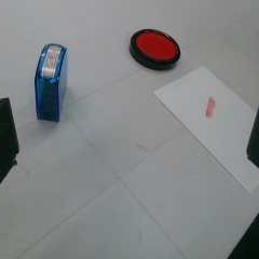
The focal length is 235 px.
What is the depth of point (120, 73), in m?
0.284
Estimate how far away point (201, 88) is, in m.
0.301
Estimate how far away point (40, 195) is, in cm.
18.8
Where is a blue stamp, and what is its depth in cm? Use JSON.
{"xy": [50, 82], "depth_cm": 18.6}
